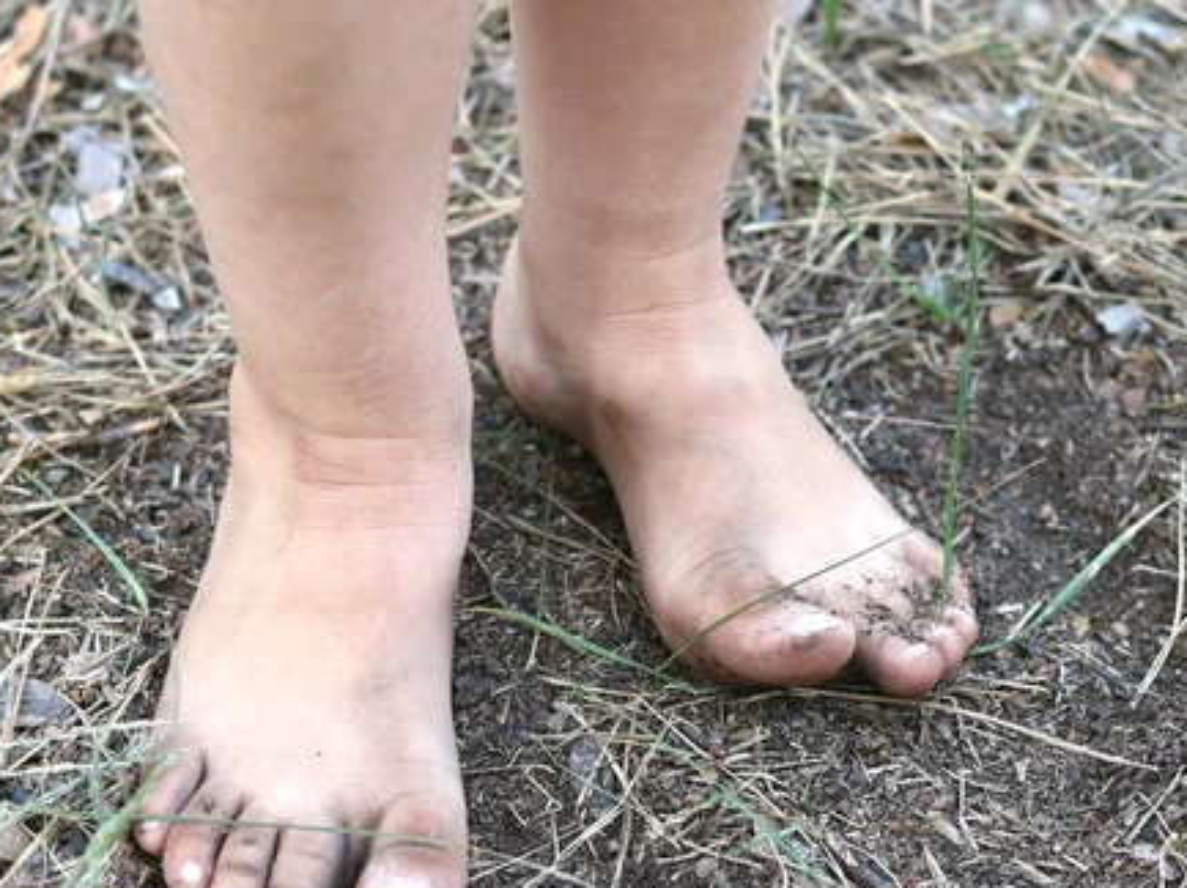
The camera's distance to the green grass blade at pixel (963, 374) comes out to 25 inches.
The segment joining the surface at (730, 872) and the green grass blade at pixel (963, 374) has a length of 5 inches.
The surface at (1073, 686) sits 26 inches from the camera.
